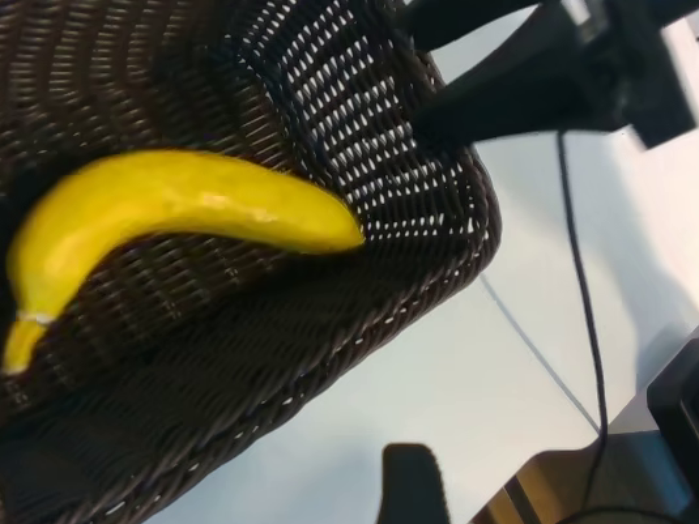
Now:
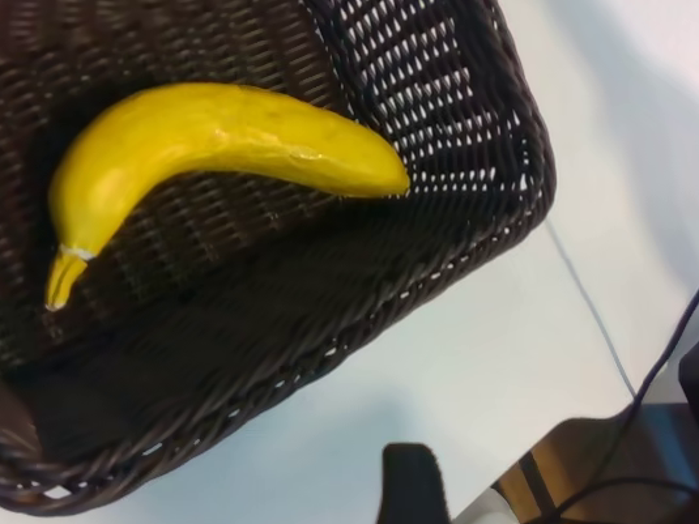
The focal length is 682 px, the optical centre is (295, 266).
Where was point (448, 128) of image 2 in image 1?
[397, 179]
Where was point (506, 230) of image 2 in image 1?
[455, 272]
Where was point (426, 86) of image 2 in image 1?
[373, 141]
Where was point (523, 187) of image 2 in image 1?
[470, 230]
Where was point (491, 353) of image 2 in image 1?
[459, 392]
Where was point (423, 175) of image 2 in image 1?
[377, 224]
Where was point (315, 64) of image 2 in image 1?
[267, 125]
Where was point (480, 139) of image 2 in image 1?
[426, 187]
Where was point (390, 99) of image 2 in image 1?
[340, 155]
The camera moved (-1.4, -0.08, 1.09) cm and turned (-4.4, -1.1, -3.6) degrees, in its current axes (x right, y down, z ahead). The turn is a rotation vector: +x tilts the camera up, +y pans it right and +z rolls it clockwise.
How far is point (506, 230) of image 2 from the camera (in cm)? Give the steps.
Same point in image 1: (455, 272)
Lens distortion: small
Without the rotation = (455, 272) rotated by (4.4, 1.1, 3.6) degrees = (470, 230)
Parallax in x = 470 - 506 = -36 px
Pixels from centre = 470 - 295 = 175 px
Depth = (focal length * move right - pixels from centre * move ahead) / parallax = (682 * (-1.4) - 175 * 1.09) / (-36) = (-954.8 - 190.75) / (-36) = -1145.55 / (-36) = 31.8 cm
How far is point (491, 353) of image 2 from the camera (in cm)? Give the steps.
Same point in image 1: (459, 392)
Lens distortion: small
Without the rotation = (459, 392) rotated by (4.4, 1.1, 3.6) degrees = (464, 349)
Parallax in x = 464 - 491 = -27 px
Pixels from centre = 464 - 295 = 169 px
Depth = (focal length * move right - pixels from centre * move ahead) / parallax = (682 * (-1.4) - 169 * 1.09) / (-27) = (-954.8 - 184.21) / (-27) = -1139.01 / (-27) = 42.2 cm
